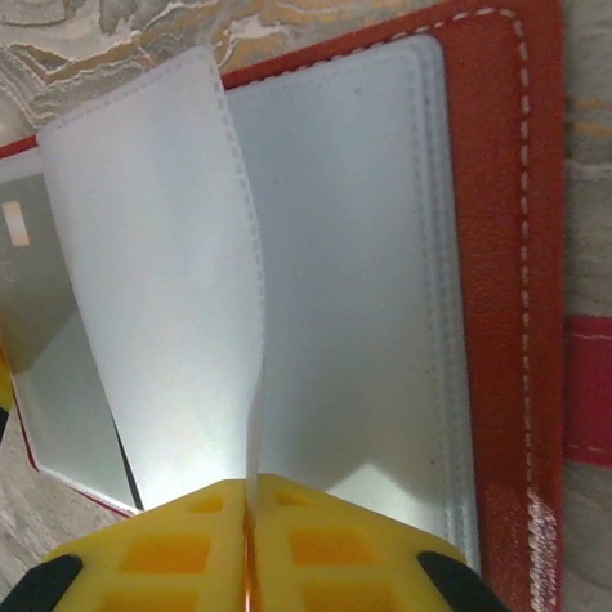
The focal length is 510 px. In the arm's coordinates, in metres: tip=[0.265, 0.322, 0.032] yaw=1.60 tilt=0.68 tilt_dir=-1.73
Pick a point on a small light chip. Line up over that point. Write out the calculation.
Small light chip: at (14, 218)
Where the gripper would land: (279, 474)
Offset right in the picture ≈ -0.077 m
Offset up in the picture ≈ 0.045 m
Picture right, in the arm's axes = (cos(yaw), sin(yaw)) = (cos(1.60), sin(1.60)) = (-0.029, 1.000)
Picture up, in the arm's axes = (-sin(yaw), cos(yaw)) = (-1.000, -0.029)
Move = offset right * picture right + offset up * picture up = -0.077 * (-0.029, 1.000) + 0.045 * (-1.000, -0.029) = (-0.043, -0.078) m
Goal = tip + move = (0.265, 0.322) + (-0.043, -0.078) = (0.222, 0.244) m
Distance to move = sqrt((-0.043)^2 + (-0.078)^2) = 0.089 m
Lined up already (within 0.02 m)? 0.089 >= 0.02, so no
